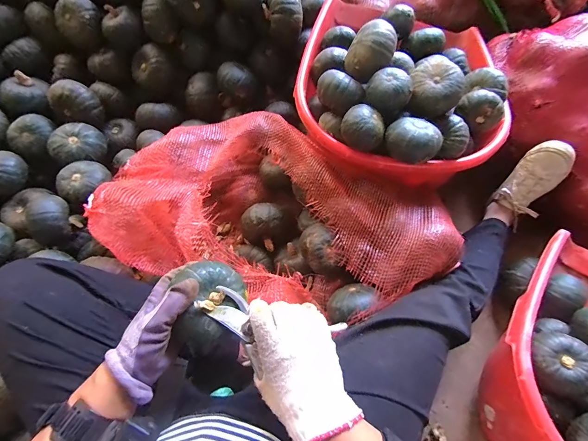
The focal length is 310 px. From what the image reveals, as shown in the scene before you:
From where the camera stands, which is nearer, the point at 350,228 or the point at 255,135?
the point at 350,228

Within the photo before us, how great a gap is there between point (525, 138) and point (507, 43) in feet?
0.78

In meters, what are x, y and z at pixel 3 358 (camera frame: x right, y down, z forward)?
(-0.408, 0.193, 0.435)

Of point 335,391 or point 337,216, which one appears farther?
point 337,216

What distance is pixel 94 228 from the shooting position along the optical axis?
0.58m

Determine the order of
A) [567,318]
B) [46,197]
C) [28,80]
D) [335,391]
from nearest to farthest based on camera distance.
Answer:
[335,391], [567,318], [46,197], [28,80]

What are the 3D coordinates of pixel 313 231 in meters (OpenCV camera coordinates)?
(0.039, 0.023, 0.616)

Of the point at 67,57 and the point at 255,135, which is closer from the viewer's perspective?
the point at 255,135

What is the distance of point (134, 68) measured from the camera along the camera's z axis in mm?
783

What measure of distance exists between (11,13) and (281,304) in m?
0.95

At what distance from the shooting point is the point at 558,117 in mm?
636

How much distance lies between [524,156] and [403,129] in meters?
0.33

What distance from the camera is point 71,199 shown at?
2.187 feet

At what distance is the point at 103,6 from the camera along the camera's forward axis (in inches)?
29.35

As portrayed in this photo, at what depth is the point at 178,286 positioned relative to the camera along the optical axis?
346 millimetres

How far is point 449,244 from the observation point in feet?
1.85

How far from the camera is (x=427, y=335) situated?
49.3cm

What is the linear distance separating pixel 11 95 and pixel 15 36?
15.9 centimetres

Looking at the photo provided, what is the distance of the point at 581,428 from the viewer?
0.47 metres

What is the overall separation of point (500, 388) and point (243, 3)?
3.236ft

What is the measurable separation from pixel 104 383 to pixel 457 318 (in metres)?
0.50

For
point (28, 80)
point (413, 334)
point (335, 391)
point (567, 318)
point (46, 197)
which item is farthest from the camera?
point (28, 80)

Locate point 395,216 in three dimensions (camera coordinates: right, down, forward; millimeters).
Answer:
(194, -8, 593)
